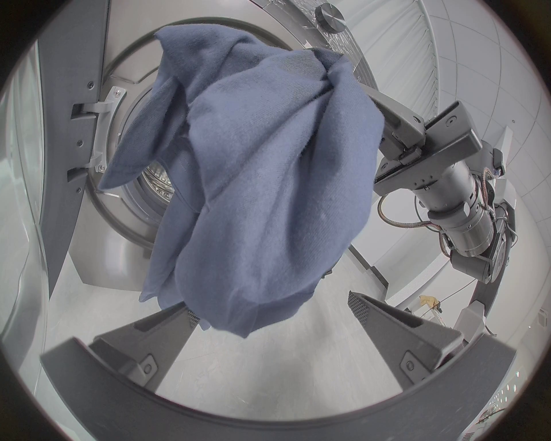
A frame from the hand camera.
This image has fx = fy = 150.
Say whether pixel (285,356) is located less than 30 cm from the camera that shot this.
nope

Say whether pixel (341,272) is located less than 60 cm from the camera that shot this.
nope

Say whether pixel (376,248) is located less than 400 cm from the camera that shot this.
yep

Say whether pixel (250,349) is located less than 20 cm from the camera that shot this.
nope

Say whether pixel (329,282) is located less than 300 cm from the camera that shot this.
yep

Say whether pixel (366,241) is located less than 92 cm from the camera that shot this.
nope

